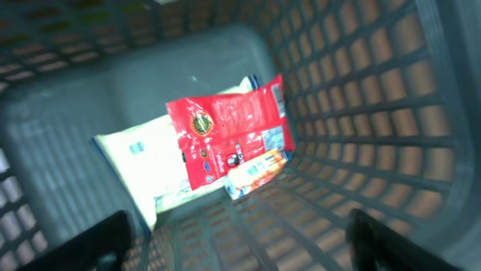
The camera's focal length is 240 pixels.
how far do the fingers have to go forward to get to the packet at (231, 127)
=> 0.213 m
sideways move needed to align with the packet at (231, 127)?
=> Left: 0.012 m
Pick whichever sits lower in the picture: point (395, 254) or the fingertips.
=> Point (395, 254)
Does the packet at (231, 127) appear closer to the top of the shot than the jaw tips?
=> Yes
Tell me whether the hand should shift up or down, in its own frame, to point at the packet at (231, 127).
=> Down
